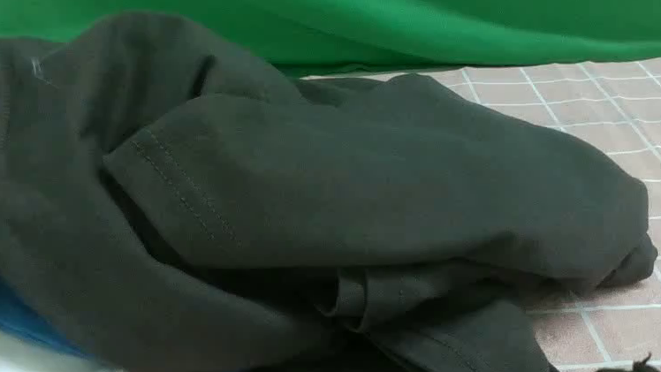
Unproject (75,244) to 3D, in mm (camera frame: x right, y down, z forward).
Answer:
(-92, 21, 289)

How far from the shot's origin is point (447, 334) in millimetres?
336

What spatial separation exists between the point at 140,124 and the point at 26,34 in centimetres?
35.7

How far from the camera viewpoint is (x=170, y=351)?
0.995 ft

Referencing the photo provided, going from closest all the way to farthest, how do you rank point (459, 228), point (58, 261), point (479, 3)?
1. point (58, 261)
2. point (459, 228)
3. point (479, 3)

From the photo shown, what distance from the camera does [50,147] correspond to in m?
0.306

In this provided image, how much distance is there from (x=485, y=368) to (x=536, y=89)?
0.337m

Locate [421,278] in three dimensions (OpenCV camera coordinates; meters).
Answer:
(0.037, 0.038, 0.324)

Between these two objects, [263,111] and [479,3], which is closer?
[263,111]

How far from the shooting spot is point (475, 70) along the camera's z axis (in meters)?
0.651

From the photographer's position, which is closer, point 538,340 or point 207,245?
point 207,245

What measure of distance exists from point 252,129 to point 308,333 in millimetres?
86

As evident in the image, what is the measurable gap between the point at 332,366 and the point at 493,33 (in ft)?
1.260

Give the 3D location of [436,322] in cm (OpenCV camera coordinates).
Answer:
(4.6, 5.9, 34.1)

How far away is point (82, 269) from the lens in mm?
289

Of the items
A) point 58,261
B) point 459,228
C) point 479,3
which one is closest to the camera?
point 58,261

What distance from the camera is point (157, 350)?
0.988 ft

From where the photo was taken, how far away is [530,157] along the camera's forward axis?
37.7 centimetres

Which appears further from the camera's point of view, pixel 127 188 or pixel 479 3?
pixel 479 3

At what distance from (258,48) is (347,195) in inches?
13.88

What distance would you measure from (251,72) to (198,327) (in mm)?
116

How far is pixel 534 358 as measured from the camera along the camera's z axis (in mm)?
331

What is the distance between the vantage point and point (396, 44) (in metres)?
0.639
